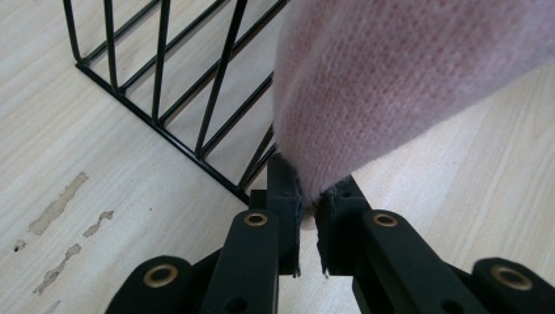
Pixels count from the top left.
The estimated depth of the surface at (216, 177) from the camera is 16.7 cm.
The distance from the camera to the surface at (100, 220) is 15.7 cm.
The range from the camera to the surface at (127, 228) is 15.7 cm.
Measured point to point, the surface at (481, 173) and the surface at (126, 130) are 23.0 cm apart.
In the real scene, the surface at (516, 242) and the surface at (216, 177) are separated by 19.2 cm, point to point.
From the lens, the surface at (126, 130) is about 17.1 cm away.
